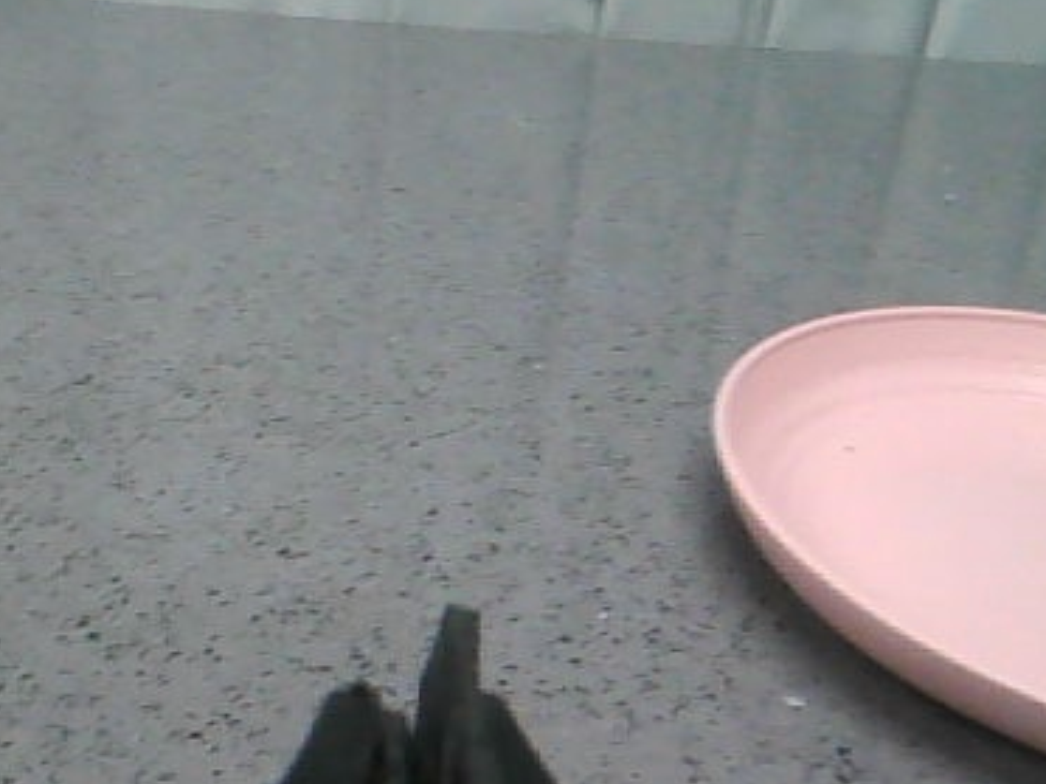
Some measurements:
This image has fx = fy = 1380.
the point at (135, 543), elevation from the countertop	0 in
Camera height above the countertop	7 in
